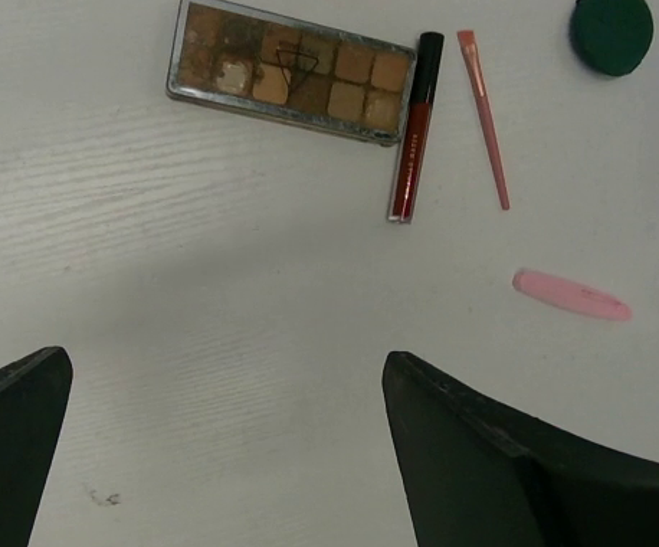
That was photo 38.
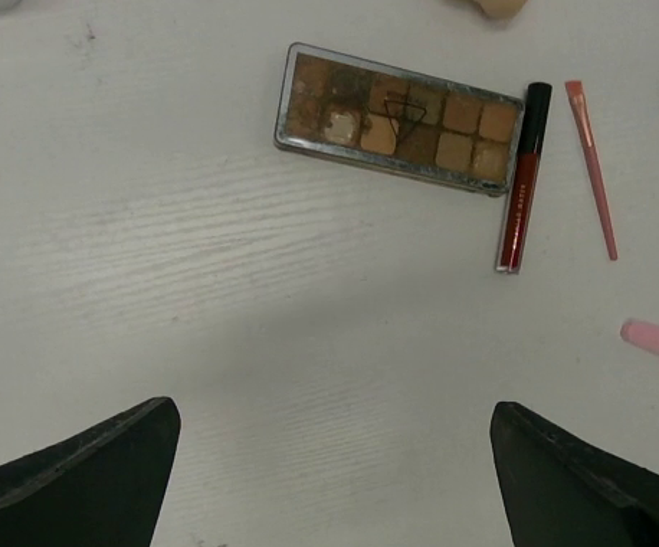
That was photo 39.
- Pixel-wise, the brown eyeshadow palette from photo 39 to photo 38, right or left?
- Left
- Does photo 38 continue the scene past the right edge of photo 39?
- Yes
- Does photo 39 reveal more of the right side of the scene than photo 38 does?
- No
